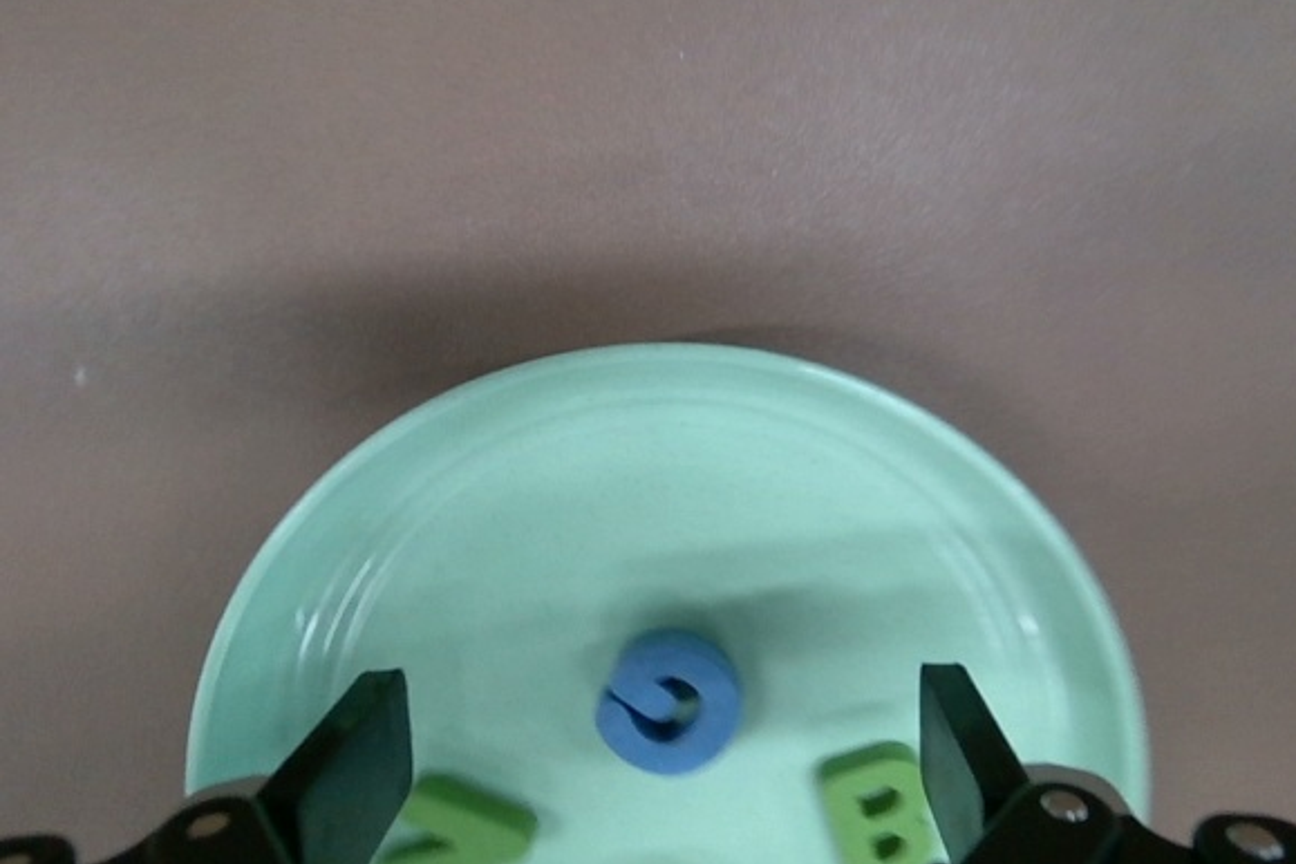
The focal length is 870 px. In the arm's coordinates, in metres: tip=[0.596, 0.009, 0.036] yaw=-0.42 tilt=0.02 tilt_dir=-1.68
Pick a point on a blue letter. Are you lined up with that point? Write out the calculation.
Blue letter: pixel (668, 699)
Going straight down, the gripper lands at: (671, 609)
Gap right in the image: about 0.000 m
Gap up in the image: about -0.017 m
Image right, in the arm's axes = (cos(yaw), sin(yaw)) = (cos(-0.42), sin(-0.42)) = (0.913, -0.408)
Image up, in the arm's axes = (-sin(yaw), cos(yaw)) = (0.408, 0.913)
Move = gap right * image right + gap up * image up = 0.000 * (0.913, -0.408) + (-0.017) * (0.408, 0.913) = (-0.007, -0.016) m
New position = tip + move = (0.596, 0.009) + (-0.007, -0.016) = (0.589, -0.007) m
Distance to move = sqrt((-0.007)^2 + (-0.016)^2) = 0.017 m
Lined up (within 0.02 m)? 0.017 < 0.02, so yes
